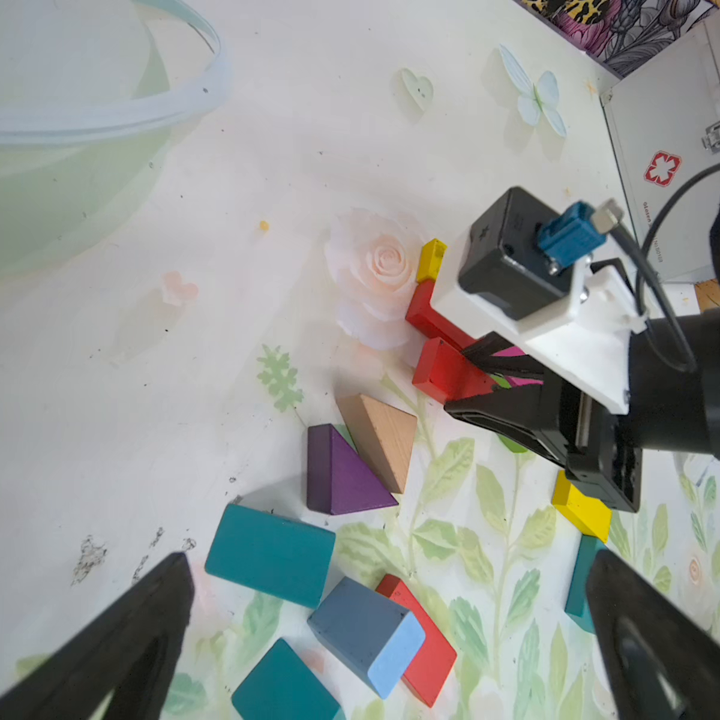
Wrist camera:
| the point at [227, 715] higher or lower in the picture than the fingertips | lower |
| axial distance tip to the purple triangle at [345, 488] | 3.5 in |
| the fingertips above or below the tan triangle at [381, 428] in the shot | below |
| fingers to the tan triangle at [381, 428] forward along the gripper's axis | 4.6 in |
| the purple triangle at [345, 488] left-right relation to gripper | left |
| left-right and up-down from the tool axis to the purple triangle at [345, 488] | left: 1.0 in, down: 2.4 in |
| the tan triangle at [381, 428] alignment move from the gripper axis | left: 0.3 in, down: 1.9 in |
